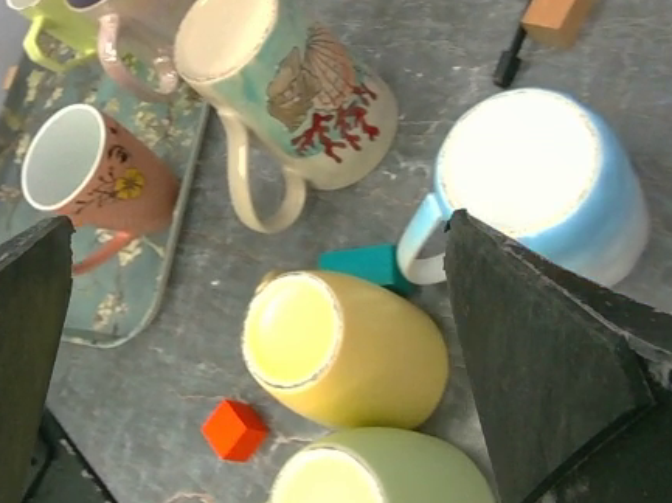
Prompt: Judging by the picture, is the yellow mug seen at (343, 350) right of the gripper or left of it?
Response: right

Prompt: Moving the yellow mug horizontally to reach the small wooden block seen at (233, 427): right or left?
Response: left

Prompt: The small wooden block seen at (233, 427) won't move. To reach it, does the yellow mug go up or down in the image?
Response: down

